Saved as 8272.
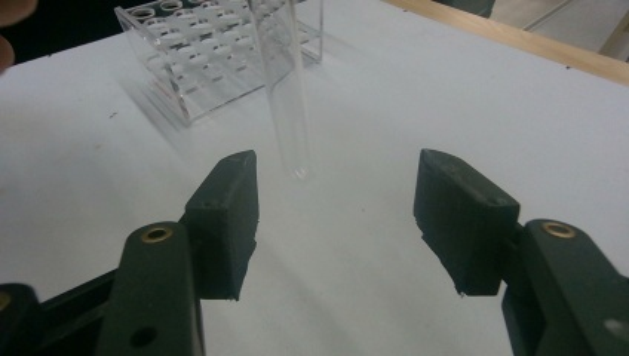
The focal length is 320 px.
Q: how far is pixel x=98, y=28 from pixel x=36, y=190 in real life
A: 31.4 centimetres
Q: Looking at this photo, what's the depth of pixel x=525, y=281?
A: 6.8 centimetres
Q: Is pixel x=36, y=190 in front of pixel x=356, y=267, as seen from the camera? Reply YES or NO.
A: NO
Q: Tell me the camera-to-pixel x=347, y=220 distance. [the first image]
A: 20.9 centimetres
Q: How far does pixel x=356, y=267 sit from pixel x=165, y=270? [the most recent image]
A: 14.2 centimetres
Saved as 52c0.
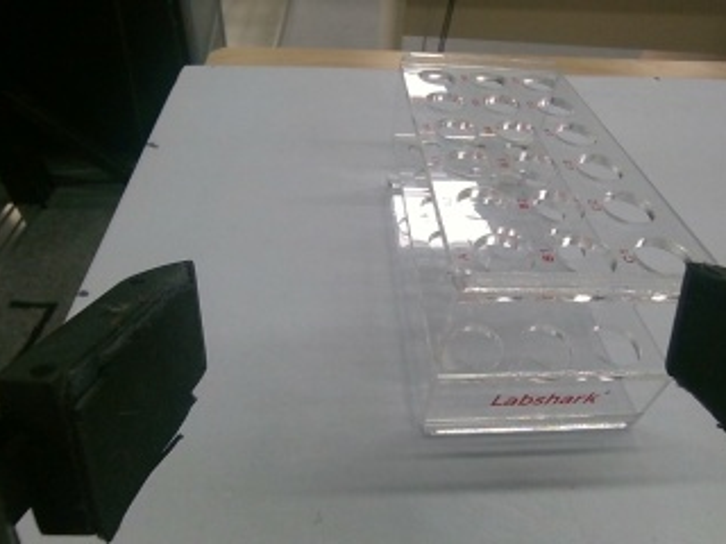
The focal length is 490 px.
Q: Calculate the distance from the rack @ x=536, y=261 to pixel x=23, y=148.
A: 145.2 centimetres
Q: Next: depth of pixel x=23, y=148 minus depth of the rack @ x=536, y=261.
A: 111.1 centimetres
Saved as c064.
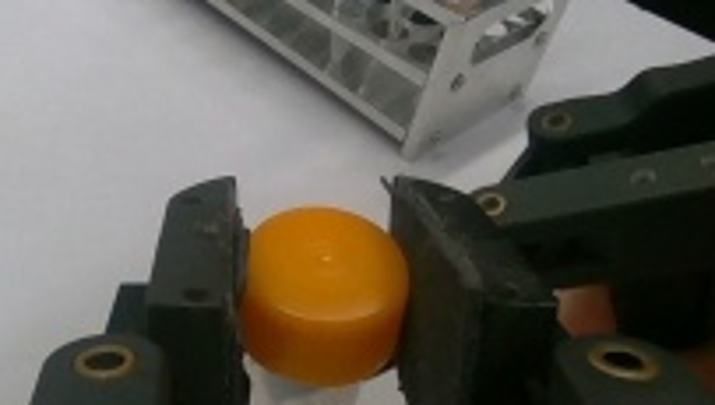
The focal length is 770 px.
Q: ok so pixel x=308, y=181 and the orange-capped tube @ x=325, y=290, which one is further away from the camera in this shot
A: pixel x=308, y=181
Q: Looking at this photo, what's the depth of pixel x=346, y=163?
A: 34.6 centimetres
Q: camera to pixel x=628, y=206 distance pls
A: 11.9 centimetres
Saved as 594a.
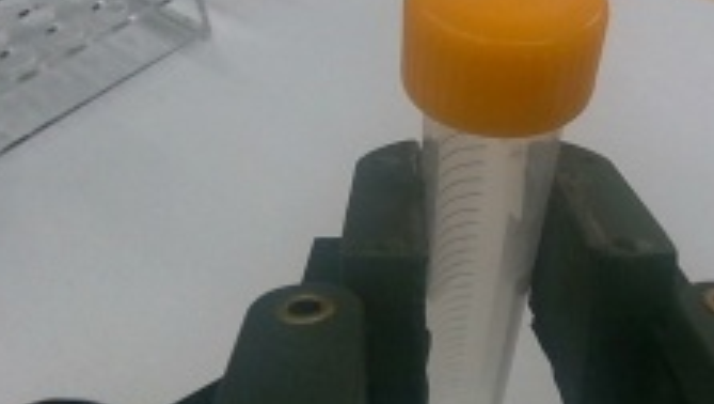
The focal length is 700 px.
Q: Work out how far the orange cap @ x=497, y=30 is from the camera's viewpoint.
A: 6.2 centimetres
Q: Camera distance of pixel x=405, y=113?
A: 31.7 centimetres
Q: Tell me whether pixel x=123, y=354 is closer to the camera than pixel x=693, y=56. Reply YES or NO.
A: YES
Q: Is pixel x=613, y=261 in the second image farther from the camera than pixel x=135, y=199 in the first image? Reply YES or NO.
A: NO
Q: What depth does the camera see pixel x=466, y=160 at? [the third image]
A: 36.9 centimetres
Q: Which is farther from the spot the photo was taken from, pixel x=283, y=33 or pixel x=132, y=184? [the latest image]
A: pixel x=283, y=33
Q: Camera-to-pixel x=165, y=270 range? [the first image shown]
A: 6.0 centimetres
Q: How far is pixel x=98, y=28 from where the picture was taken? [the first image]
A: 43.8 centimetres
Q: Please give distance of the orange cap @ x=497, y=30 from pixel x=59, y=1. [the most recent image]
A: 29.6 centimetres
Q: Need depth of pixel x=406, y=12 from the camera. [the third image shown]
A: 34.1 centimetres
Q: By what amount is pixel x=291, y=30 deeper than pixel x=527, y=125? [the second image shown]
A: 223.7 centimetres
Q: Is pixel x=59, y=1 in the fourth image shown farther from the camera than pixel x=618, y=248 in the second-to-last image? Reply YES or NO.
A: YES
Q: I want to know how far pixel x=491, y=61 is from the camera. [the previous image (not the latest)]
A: 35.8 centimetres
